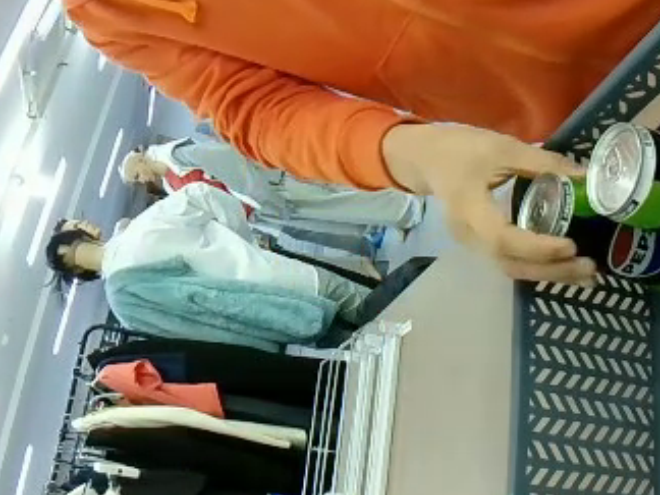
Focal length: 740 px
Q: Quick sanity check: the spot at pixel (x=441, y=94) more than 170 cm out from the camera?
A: no
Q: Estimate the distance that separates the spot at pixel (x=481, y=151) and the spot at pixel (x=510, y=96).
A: around 21.4 cm
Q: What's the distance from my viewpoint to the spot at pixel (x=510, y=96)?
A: around 69.3 cm
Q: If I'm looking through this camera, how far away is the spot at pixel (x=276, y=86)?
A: around 68.0 cm
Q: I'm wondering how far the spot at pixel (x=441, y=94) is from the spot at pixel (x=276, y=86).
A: around 15.5 cm
